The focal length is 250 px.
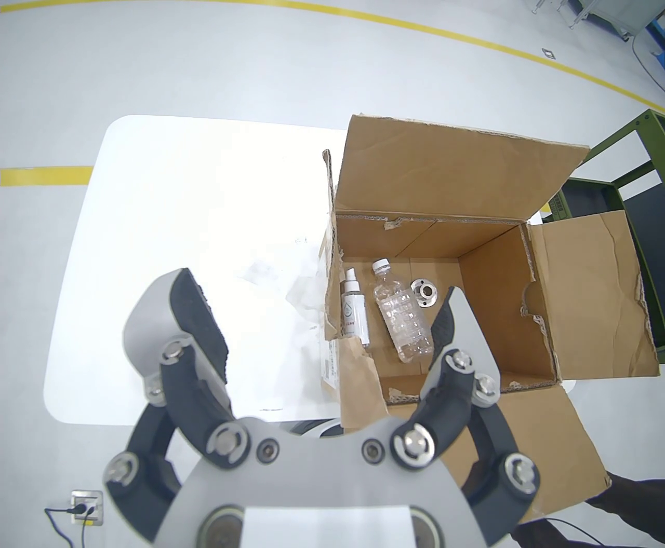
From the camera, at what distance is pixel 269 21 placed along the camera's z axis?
1.467 metres

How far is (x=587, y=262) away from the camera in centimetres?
32.4

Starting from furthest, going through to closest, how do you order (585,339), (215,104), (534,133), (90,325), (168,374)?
(534,133) > (215,104) > (90,325) > (585,339) > (168,374)

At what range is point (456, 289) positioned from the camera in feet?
0.375

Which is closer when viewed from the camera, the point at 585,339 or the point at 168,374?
the point at 168,374

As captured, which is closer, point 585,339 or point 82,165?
point 585,339

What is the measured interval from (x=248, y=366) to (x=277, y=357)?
0.050 meters

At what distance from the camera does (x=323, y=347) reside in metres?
0.425

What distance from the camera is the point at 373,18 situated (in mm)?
1612

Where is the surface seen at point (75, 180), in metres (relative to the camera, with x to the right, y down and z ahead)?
(-1.130, -0.434, 1.043)

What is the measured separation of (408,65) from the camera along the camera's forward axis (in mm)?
1540

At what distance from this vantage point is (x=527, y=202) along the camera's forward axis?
0.335m

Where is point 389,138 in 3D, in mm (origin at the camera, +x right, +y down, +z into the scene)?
(66, -139, 246)

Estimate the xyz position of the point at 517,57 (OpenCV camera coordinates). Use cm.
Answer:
(153.2, -173.8, 177.4)

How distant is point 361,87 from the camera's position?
1431mm

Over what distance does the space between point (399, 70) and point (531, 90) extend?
1074 millimetres

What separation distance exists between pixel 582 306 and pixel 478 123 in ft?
5.465

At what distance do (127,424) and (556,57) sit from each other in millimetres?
3540

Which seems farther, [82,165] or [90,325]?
[82,165]

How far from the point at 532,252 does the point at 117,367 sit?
26.32 inches

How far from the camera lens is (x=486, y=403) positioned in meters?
0.079

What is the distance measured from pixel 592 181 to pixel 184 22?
229.7cm

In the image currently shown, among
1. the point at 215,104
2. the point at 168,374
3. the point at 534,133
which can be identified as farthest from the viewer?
the point at 534,133
